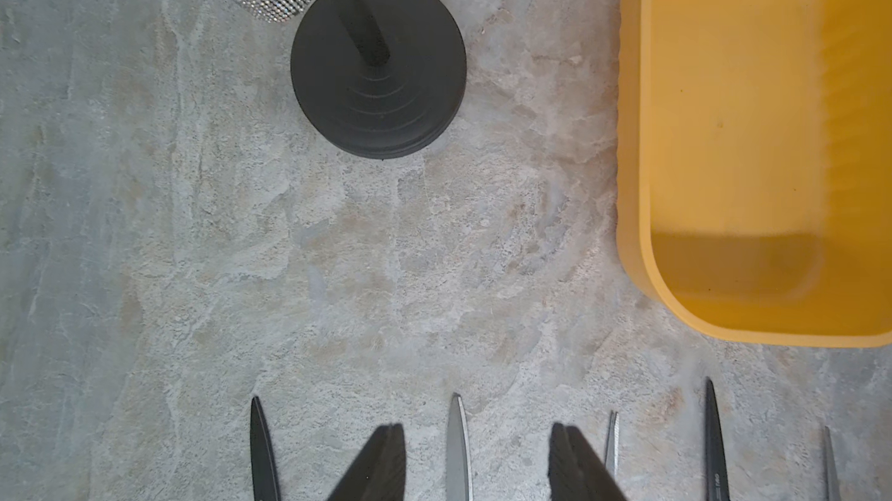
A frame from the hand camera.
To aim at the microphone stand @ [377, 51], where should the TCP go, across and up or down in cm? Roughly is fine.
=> 6 cm to the left and 5 cm up, roughly.
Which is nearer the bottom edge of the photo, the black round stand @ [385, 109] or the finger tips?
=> The finger tips are nearer the bottom of the photo than the black round stand @ [385, 109].
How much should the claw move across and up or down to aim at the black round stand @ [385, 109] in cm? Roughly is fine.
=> 6 cm to the left and 1 cm up.
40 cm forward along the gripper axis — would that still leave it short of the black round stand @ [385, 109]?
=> no
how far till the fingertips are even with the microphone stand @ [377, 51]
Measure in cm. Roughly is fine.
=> 18 cm or so.
